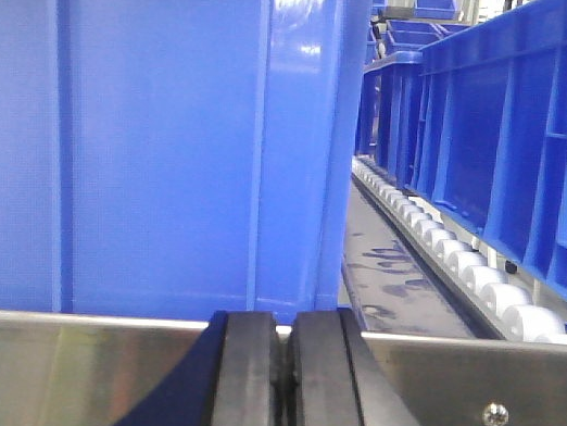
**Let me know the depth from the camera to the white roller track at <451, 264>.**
41.2 centimetres

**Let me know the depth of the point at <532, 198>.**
31.0 centimetres

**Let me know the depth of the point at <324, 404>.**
8.1 centimetres

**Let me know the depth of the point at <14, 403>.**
21.2 centimetres

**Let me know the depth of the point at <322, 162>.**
21.3 centimetres

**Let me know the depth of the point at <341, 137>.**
21.5 centimetres

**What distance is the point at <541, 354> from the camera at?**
20.9 centimetres

